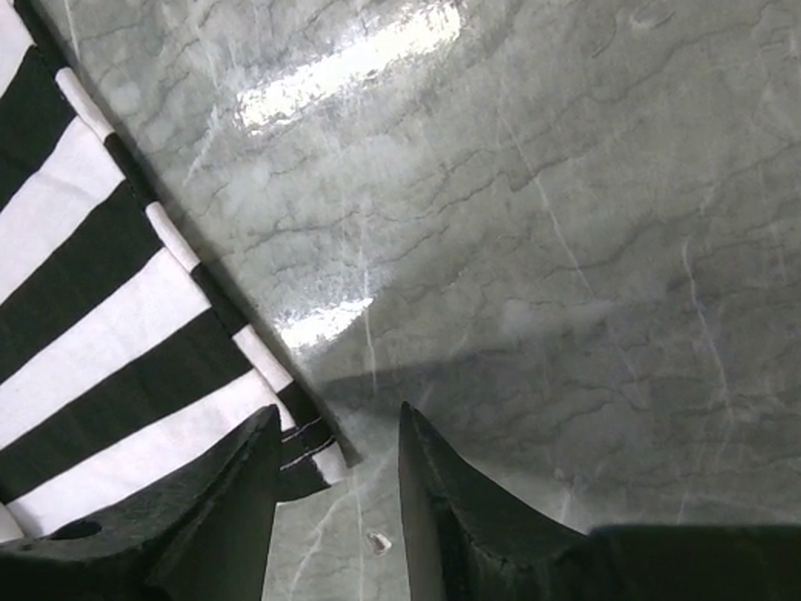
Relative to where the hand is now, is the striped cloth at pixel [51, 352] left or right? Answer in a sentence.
To bring the tool in line with the striped cloth at pixel [51, 352], nudge it left.
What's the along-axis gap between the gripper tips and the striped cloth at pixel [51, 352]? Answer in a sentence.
Looking down the gripper's axis, the fingertips are behind the striped cloth at pixel [51, 352] by 40 mm.
